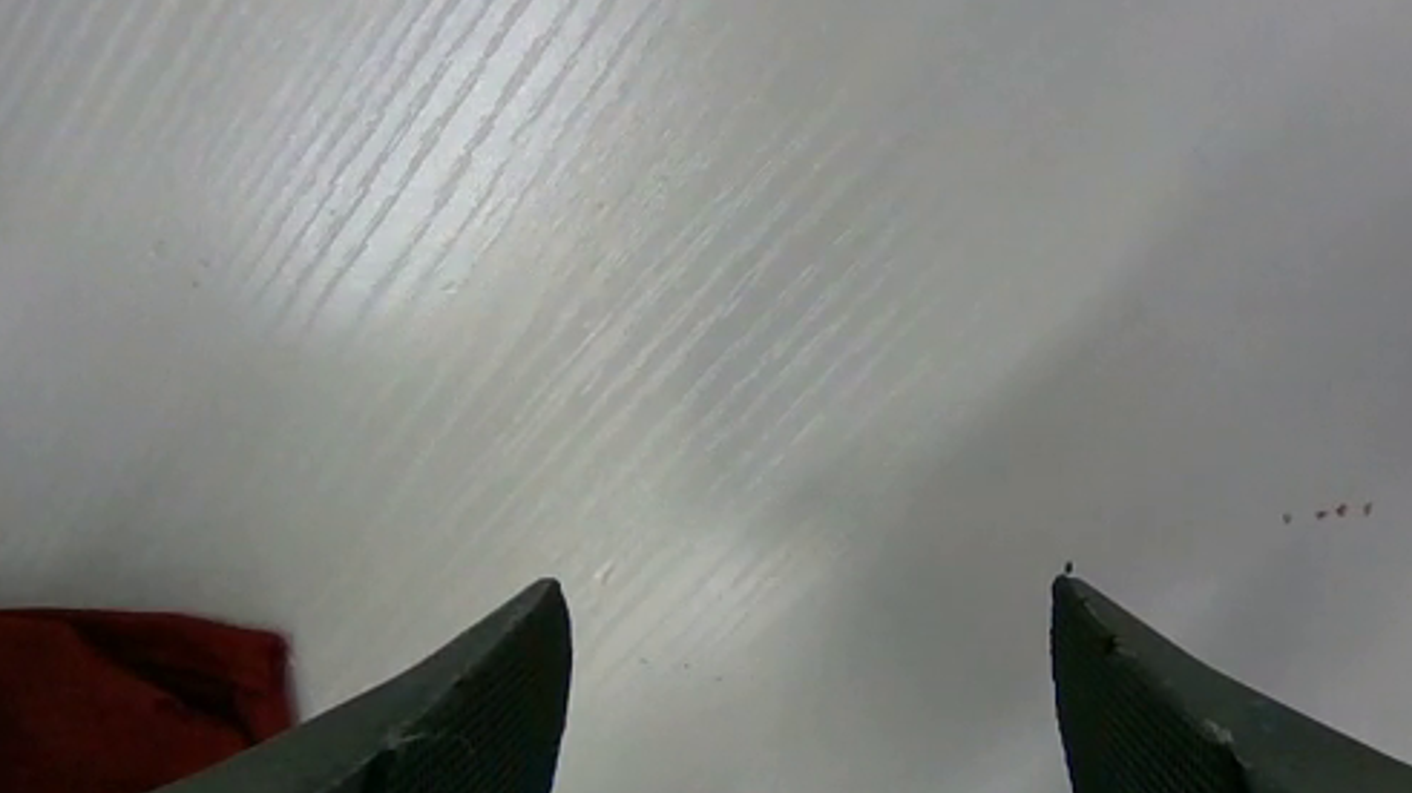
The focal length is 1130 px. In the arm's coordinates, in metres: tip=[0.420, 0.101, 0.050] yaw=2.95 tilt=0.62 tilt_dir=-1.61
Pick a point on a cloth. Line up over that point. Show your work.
Cloth: at (50, 716)
Going straight down, the gripper lands at: (833, 495)
Gap right in the image ≈ -0.154 m
Gap up in the image ≈ -0.050 m
Image right, in the arm's axes = (cos(yaw), sin(yaw)) = (cos(2.95), sin(2.95)) = (-0.982, 0.190)
Image up, in the arm's axes = (-sin(yaw), cos(yaw)) = (-0.190, -0.982)
Move = gap right × image right + gap up × image up = -0.154 × (-0.982, 0.190) + (-0.050) × (-0.190, -0.982) = (0.161, 0.020) m
New position = tip + move = (0.420, 0.101) + (0.161, 0.020) = (0.581, 0.121) m
Length of the move = √(0.161² + 0.020²) = 0.162 m
Already lined up (within 0.02 m)? 0.162 ≥ 0.02, so no
